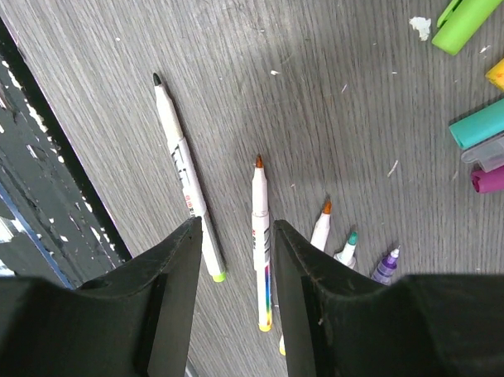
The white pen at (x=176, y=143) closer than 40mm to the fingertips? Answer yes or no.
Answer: no
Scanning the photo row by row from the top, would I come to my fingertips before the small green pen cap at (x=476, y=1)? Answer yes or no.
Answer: no
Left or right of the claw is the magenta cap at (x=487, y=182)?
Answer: right
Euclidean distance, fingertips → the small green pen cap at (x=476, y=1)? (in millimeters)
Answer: 127
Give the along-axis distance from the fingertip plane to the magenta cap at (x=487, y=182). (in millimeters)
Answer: 15
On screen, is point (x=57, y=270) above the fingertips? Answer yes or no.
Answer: no
